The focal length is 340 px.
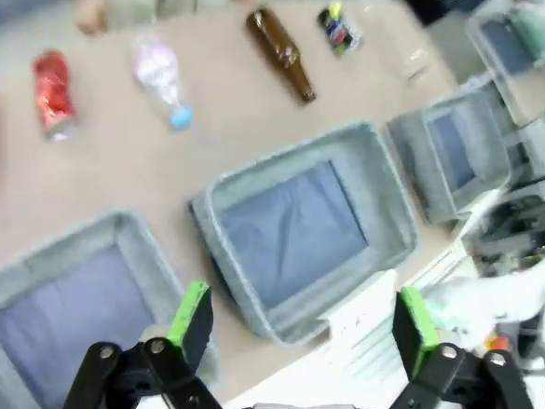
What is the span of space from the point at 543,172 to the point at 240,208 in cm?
162.5

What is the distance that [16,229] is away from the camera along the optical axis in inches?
13.97

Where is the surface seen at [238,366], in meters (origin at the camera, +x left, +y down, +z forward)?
(0.049, 0.225, 0.431)

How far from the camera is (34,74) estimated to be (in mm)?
399

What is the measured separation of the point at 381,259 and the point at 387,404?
40.9 centimetres

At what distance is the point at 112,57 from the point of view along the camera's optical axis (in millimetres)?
454

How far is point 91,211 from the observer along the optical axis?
402 mm

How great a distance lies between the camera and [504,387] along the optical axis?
0.070 m

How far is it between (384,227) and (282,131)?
8.98 inches

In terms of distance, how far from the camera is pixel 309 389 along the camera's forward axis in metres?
0.598

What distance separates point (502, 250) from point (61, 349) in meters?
2.065

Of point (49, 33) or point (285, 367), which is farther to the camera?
point (49, 33)

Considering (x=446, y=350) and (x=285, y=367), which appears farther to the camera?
(x=285, y=367)

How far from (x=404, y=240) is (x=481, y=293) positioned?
37.1 cm

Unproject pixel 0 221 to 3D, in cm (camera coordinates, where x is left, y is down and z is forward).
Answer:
(36.4, 2.1, 34.7)

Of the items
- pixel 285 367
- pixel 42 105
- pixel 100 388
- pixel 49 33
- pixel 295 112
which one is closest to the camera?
pixel 100 388

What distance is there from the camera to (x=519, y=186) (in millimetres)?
1402

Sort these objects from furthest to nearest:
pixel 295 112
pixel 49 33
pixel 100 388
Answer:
1. pixel 49 33
2. pixel 295 112
3. pixel 100 388

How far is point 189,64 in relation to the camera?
0.500 m

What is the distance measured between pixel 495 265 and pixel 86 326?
218.6cm

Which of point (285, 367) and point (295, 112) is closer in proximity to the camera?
point (285, 367)

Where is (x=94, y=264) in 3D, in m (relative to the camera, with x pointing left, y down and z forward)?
(0.226, 0.075, 0.384)

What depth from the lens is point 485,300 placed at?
0.662 m
